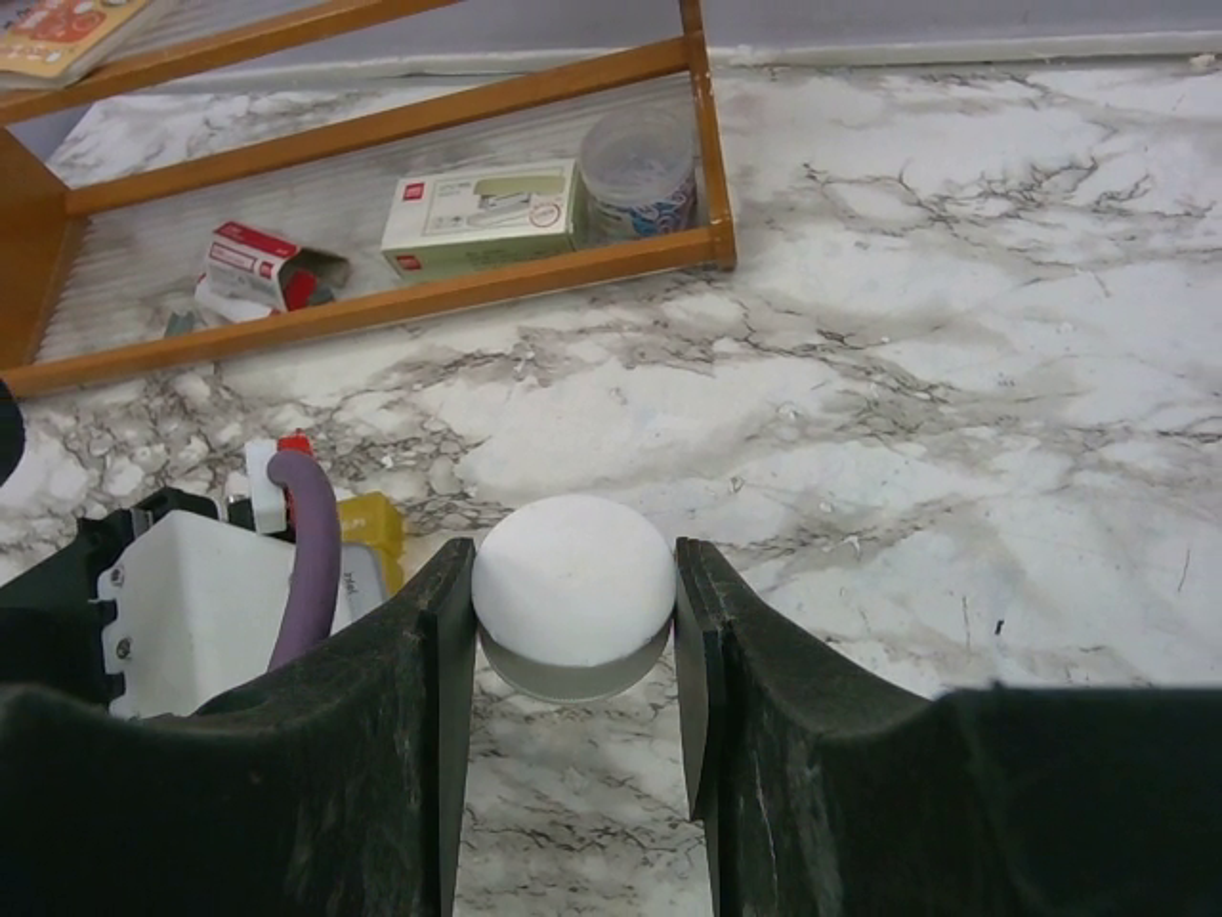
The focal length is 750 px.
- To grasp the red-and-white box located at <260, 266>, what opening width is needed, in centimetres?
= 3.9
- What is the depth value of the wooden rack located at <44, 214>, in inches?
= 21.1
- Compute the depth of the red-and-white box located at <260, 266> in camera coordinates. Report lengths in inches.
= 16.9
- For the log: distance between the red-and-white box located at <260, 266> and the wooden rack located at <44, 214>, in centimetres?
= 24.2
